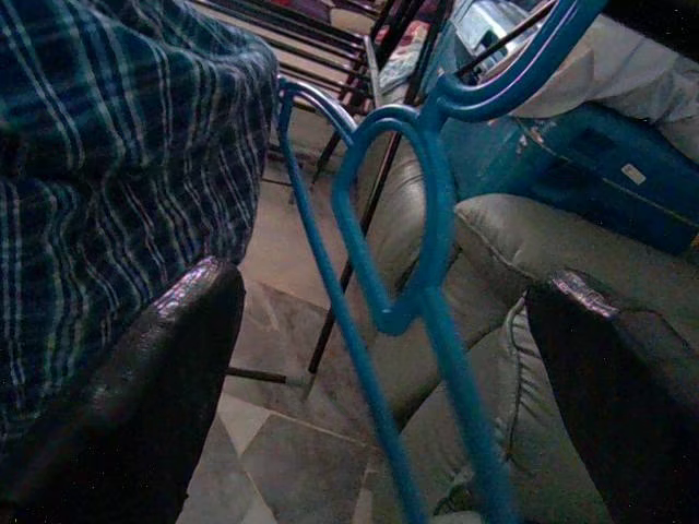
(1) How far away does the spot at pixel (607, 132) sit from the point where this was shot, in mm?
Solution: It's roughly 602 millimetres from the lens.
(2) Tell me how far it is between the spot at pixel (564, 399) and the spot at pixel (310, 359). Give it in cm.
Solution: Straight line: 87.7 centimetres.
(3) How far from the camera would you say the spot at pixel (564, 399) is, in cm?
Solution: The spot at pixel (564, 399) sits about 8.4 centimetres away.
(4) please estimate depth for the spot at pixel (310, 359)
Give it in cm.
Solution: It's about 93.1 centimetres away.
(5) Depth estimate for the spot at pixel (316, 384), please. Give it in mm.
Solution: 906 millimetres.
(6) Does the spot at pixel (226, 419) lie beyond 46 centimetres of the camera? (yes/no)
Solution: Yes
